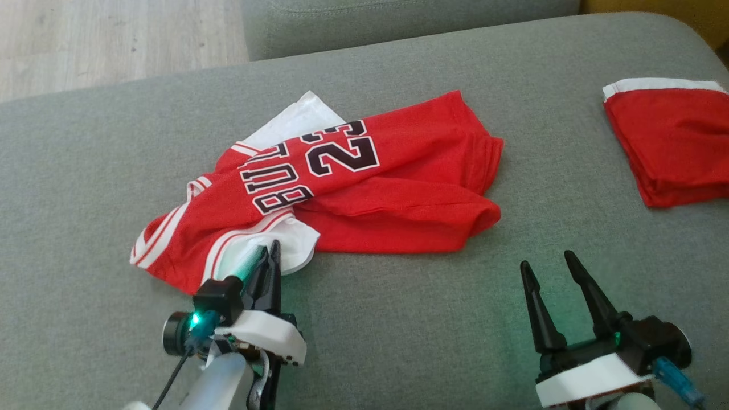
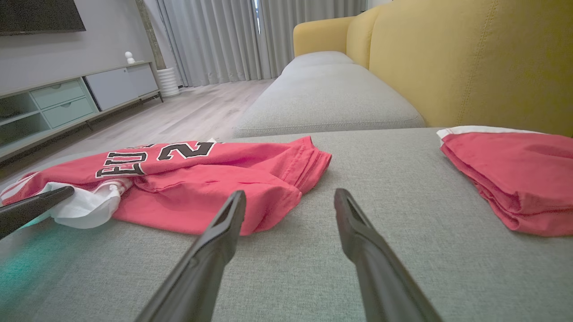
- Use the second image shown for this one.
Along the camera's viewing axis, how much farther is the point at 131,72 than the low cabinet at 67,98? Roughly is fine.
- 25 inches behind.
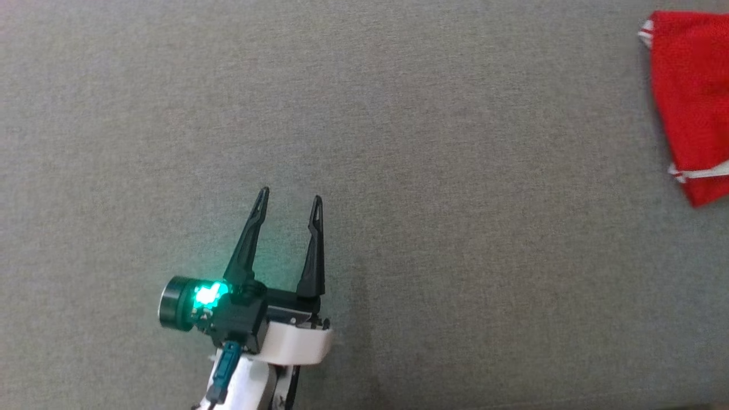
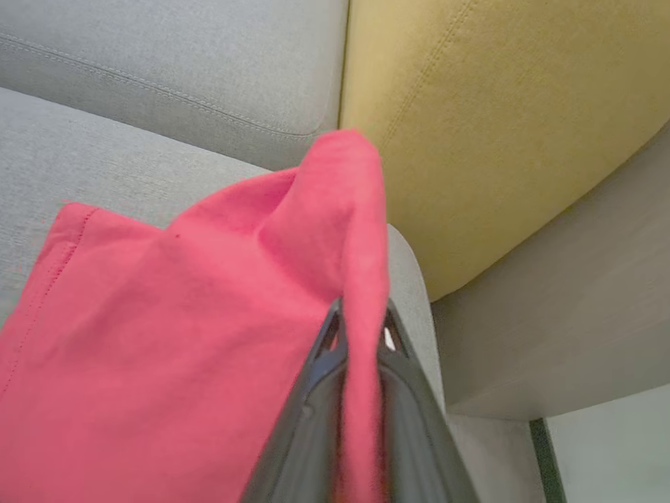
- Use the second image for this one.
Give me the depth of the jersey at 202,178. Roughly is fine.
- 9 inches.
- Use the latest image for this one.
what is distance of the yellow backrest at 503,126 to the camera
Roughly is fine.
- Depth: 14 inches.
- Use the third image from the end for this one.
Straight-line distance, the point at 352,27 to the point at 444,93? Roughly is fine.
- Straight line: 76 inches.
